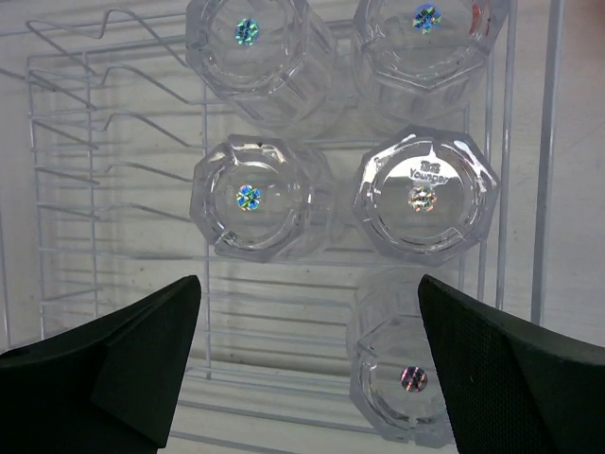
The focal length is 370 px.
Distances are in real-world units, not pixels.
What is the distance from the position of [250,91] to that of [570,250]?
236 millimetres

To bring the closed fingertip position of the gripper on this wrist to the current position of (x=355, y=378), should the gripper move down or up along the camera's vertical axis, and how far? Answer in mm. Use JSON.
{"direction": "down", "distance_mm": 53}

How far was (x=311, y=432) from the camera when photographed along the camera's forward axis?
0.310 metres

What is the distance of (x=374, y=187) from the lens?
17.4 centimetres

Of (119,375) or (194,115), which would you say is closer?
(119,375)

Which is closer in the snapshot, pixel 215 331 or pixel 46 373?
pixel 46 373

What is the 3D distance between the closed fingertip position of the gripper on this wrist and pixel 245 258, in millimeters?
50

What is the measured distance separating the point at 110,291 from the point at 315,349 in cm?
19.8

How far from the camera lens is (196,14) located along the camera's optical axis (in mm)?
183

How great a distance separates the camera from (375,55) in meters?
0.168

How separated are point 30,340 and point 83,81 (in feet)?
0.853

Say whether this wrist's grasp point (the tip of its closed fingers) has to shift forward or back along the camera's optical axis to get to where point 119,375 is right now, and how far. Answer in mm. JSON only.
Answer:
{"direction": "back", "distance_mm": 61}

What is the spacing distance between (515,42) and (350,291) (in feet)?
0.694

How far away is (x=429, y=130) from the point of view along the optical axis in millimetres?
166

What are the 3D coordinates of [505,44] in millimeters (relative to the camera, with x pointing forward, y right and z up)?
(253, 134, 129)

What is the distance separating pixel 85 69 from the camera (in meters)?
0.328

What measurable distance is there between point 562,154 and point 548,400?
23.6 cm

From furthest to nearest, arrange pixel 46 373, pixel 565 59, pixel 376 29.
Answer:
1. pixel 565 59
2. pixel 376 29
3. pixel 46 373

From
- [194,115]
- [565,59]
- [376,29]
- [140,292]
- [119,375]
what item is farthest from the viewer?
[140,292]

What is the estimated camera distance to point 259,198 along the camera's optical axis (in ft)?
0.612

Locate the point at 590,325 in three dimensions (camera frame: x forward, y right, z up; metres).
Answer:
(0.256, 0.196, -0.065)

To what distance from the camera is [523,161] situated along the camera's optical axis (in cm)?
25.7

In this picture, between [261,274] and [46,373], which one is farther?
[261,274]

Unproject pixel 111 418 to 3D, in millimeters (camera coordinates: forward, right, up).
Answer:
(85, -46, -43)

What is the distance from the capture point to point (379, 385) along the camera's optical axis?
0.180 meters

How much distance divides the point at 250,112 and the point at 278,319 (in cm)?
17.2

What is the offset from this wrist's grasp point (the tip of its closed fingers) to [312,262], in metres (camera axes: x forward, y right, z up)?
(0.147, 0.003, -0.006)
